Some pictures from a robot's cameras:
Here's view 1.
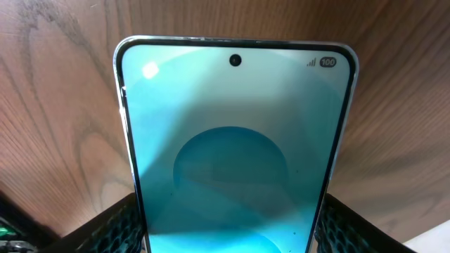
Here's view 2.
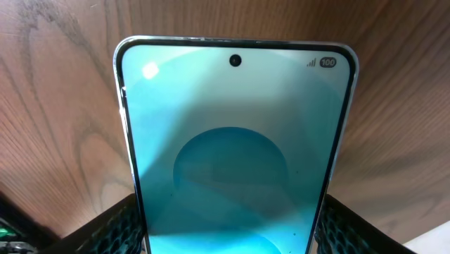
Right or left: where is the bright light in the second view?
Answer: left
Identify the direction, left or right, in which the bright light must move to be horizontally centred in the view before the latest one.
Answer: right
